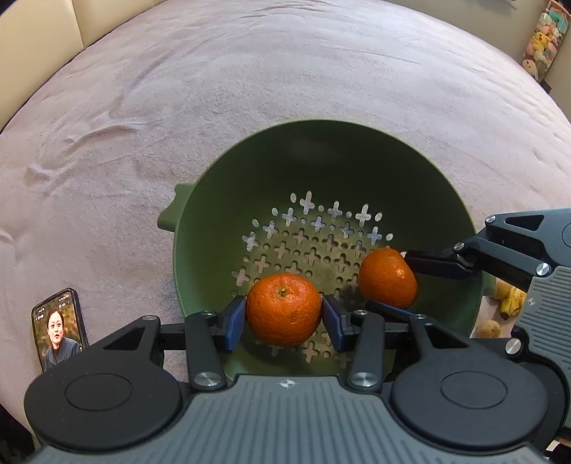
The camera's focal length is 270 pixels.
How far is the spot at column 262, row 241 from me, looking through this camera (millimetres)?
Roughly 230 millimetres.
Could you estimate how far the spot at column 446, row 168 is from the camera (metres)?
Depth: 0.292 metres.
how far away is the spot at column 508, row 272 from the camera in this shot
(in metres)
Close to 0.101 metres.
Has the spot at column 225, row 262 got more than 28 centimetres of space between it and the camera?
No.
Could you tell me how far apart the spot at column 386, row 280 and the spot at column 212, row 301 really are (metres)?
~0.112 metres
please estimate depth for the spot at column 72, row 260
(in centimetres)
I'd say 21.0 centimetres.
